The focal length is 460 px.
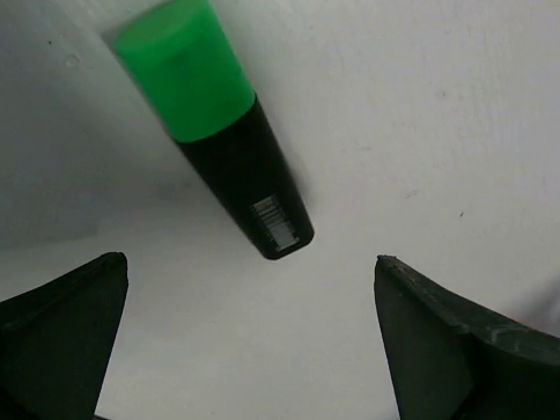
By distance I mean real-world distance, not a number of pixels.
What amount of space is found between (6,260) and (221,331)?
0.352ft

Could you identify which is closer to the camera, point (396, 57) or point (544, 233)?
point (396, 57)

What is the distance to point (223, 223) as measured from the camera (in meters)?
0.176

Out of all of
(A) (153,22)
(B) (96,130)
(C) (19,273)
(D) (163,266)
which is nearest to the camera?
(A) (153,22)

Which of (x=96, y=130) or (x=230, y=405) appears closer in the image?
(x=96, y=130)

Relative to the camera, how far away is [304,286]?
0.732 ft

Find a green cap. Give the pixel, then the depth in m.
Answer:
(216,127), 0.128 m

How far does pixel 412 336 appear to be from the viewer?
11.0cm

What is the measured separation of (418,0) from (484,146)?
8.0 cm

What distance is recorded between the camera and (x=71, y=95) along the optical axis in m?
0.123

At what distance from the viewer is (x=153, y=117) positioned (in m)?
0.136

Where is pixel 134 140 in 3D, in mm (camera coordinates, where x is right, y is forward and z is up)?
(-45, 139, 22)

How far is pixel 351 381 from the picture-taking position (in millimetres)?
323

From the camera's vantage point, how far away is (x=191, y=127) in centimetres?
12.6

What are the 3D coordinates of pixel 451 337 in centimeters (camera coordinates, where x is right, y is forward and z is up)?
(3.3, 8.7, -2.4)

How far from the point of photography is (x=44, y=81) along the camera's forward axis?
0.119 metres

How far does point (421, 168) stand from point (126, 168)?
0.387ft
